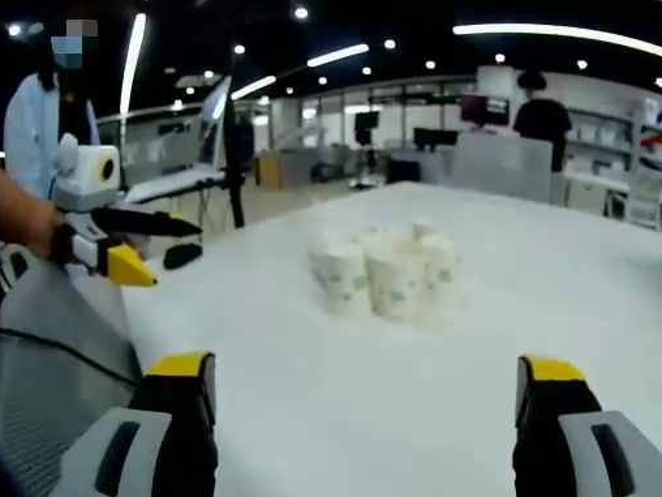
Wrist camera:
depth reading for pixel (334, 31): 11 feet
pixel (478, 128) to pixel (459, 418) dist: 10 feet
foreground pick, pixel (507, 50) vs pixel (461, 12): pixel (461, 12)
